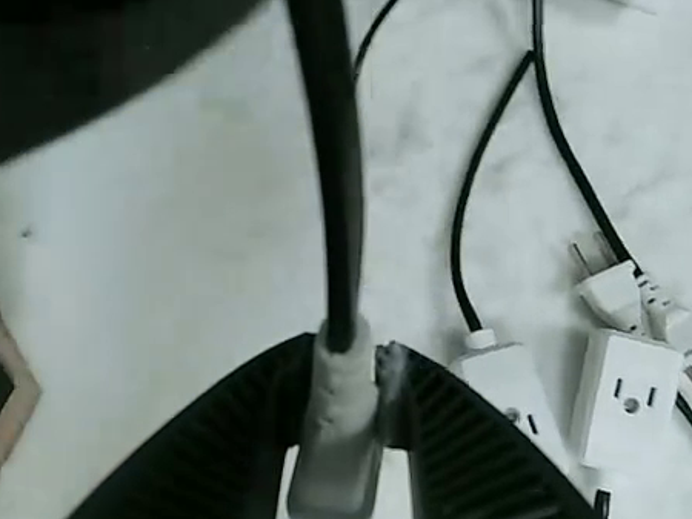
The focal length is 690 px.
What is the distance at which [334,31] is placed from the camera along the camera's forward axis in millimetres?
84

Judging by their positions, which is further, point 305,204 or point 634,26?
point 634,26

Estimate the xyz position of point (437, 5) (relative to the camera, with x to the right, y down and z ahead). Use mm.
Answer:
(41, -113, 309)

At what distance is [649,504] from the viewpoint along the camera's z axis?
0.256 m

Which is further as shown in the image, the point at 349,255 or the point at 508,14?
the point at 508,14

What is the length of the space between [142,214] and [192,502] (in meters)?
0.199

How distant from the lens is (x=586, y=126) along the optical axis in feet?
0.975

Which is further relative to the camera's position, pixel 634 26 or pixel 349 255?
pixel 634 26

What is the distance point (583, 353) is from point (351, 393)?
0.180 meters

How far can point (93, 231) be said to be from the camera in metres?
0.272

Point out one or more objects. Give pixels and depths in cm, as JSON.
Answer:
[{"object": "grey two-prong plug", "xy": [328, 459], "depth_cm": 11.7}]

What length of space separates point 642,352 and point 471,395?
15.4 centimetres

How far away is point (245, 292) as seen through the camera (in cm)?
26.9

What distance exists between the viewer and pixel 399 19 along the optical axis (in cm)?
30.5

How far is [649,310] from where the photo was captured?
10.64 inches

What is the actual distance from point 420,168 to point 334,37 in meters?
0.206

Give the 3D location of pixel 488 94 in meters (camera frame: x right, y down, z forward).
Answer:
(0.062, -0.072, 0.299)

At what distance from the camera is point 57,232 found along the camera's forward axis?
27.1 cm
